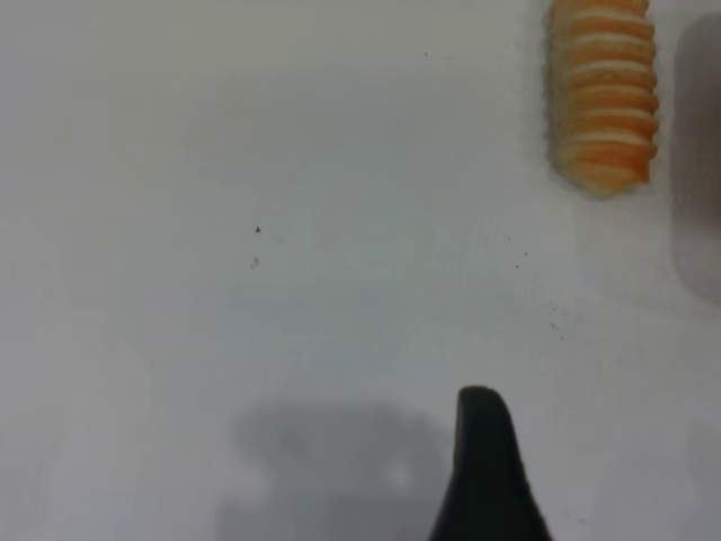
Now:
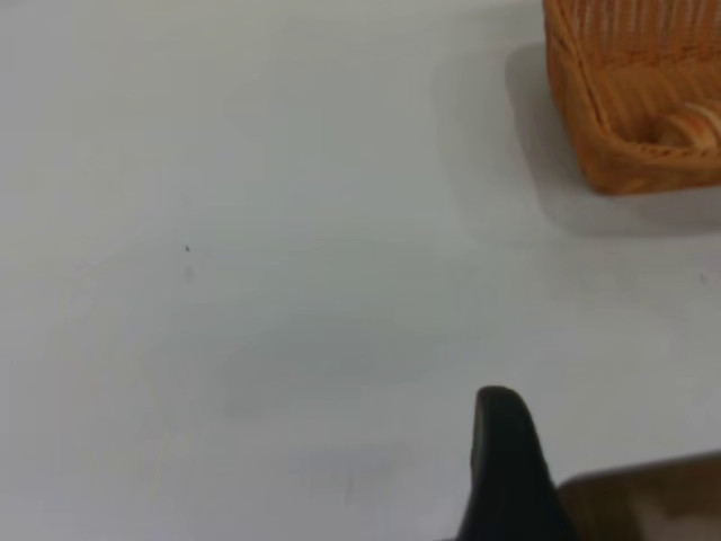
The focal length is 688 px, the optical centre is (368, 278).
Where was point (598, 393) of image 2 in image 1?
[688, 501]
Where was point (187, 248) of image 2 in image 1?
[258, 229]
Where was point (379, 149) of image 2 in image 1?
[501, 135]
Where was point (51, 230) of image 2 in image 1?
[111, 177]
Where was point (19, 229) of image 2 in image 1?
[76, 169]
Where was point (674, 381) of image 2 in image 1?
out of view
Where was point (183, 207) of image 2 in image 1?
[260, 175]
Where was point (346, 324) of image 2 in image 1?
[421, 359]
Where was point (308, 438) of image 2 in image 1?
[356, 486]
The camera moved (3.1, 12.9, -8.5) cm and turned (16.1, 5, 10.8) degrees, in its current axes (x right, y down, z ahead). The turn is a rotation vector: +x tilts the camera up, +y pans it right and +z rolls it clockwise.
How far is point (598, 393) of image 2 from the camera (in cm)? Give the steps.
Match in image 1: (688, 501)
Lens distortion: small
Without the rotation = (688, 501) rotated by (-16.1, -5, -10.8) degrees = (711, 658)
Shift in y = 658 - 393 = 265 px
Pixels from centre = 658 - 278 = 380 px
Depth = (focal length * move down - pixels from centre * move ahead) / shift = (688 * 12.9 - 380 * (-8.5)) / 265 = (8875.2 - (-3230)) / 265 = 12105.2 / 265 = 45.7 cm
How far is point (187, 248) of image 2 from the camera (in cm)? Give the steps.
Match in image 1: (258, 229)
Lens distortion: small
Without the rotation = (258, 229) rotated by (-16.1, -5, -10.8) degrees = (203, 453)
Shift in y = 453 - 248 = 205 px
Pixels from centre = 453 - 278 = 175 px
Depth = (focal length * move down - pixels from centre * move ahead) / shift = (688 * 12.9 - 175 * (-8.5)) / 205 = (8875.2 - (-1487.5)) / 205 = 10362.7 / 205 = 50.5 cm
